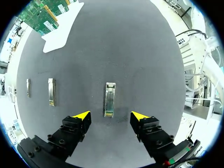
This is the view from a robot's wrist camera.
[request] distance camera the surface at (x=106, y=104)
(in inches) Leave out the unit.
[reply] 4.6
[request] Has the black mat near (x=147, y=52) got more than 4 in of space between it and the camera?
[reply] yes
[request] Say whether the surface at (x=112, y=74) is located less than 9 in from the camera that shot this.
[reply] yes
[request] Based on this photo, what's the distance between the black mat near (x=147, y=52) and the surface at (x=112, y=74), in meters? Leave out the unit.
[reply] 0.084
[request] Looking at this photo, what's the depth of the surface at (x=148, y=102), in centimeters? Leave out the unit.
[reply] 12.0
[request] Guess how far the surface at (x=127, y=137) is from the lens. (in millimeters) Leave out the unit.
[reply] 116
